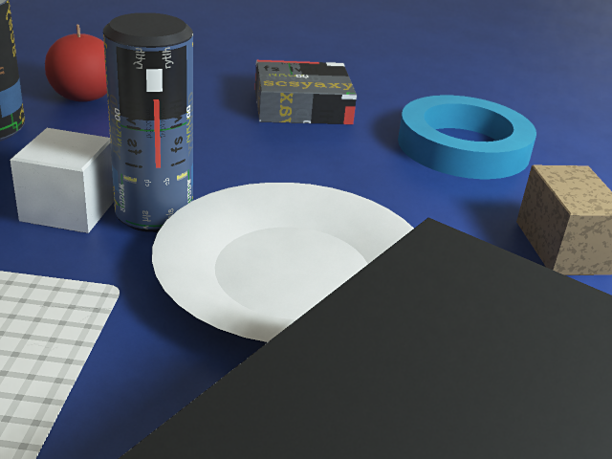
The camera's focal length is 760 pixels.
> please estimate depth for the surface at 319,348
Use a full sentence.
From the lens, the surface at 319,348 is about 11.2 in away.
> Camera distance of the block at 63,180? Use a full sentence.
Relative to the camera, the block at 63,180 sits at a depth of 18.9 in.
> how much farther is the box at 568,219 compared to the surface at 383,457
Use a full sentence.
The camera's distance to the box at 568,219 is greater than its distance to the surface at 383,457 by 9.2 in.
